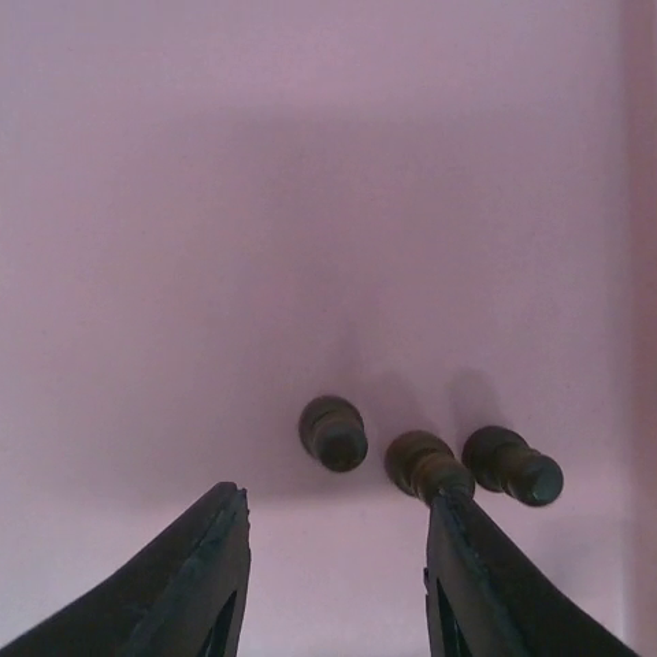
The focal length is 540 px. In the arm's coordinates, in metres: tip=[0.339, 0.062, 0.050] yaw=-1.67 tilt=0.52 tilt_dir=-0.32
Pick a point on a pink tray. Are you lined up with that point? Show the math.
Pink tray: pixel (190, 218)
Going straight down, the gripper lands at: (326, 474)
Gap right in the image ≈ -0.034 m
Gap up in the image ≈ 0.061 m
Image right, in the arm's axes = (cos(yaw), sin(yaw)) = (cos(-1.67), sin(-1.67)) = (-0.099, -0.995)
Image up, in the arm's axes = (-sin(yaw), cos(yaw)) = (0.995, -0.099)
Move = gap right × image right + gap up × image up = -0.034 × (-0.099, -0.995) + 0.061 × (0.995, -0.099) = (0.064, 0.028) m
New position = tip + move = (0.339, 0.062) + (0.064, 0.028) = (0.403, 0.090) m
Distance to move = √(0.064² + 0.028²) = 0.070 m
Lined up (within 0.02 m)? 0.070 ≥ 0.02, so no
